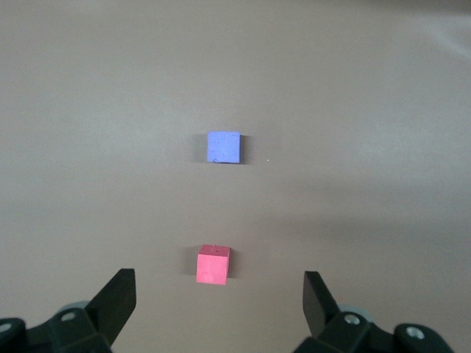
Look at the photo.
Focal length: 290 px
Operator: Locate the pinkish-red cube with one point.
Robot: (x=213, y=265)
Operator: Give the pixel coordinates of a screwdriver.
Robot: no screwdriver in this image
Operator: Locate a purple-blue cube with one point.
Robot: (x=224, y=147)
